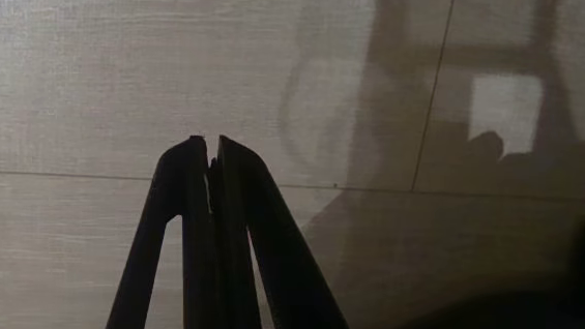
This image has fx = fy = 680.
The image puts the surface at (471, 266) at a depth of 54 cm.
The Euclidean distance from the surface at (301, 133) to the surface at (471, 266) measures 17 cm.
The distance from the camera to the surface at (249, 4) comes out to 44 cm.
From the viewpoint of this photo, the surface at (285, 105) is 47 cm away.
